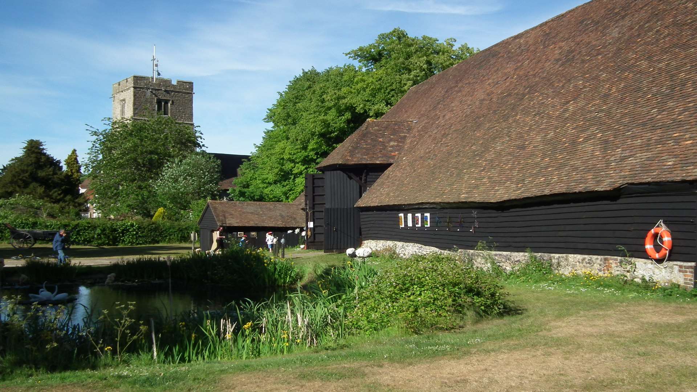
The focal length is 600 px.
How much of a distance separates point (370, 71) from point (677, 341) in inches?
1206

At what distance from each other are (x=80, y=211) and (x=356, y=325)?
53627mm

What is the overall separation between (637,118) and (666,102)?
0.65m

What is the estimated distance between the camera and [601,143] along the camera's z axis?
45.0 ft

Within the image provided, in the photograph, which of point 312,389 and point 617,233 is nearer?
point 312,389

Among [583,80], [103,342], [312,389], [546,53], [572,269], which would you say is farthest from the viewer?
[546,53]

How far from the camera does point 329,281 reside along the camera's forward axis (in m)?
14.6

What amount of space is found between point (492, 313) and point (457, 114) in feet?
44.8

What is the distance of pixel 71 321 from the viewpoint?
1034 centimetres

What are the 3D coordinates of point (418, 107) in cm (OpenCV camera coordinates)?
(326, -412, 2791)

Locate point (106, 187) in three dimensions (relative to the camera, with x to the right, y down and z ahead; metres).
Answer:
(-22.25, -0.79, 55.34)

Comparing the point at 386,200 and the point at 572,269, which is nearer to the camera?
the point at 572,269

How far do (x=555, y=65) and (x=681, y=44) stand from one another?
201 inches

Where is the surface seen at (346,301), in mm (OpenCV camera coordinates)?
(-39, 2040, 11625)

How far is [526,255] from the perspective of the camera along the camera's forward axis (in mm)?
15445

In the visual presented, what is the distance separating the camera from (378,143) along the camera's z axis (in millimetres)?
26297

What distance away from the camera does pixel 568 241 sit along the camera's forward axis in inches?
557

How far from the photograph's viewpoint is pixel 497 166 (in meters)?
17.1

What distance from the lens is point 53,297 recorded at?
16219 mm

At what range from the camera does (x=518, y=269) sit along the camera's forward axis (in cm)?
1534

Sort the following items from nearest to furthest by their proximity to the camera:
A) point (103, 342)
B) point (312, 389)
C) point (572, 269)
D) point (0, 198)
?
point (312, 389) < point (103, 342) < point (572, 269) < point (0, 198)

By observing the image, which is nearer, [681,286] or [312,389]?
[312,389]

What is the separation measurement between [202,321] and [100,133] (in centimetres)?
5280
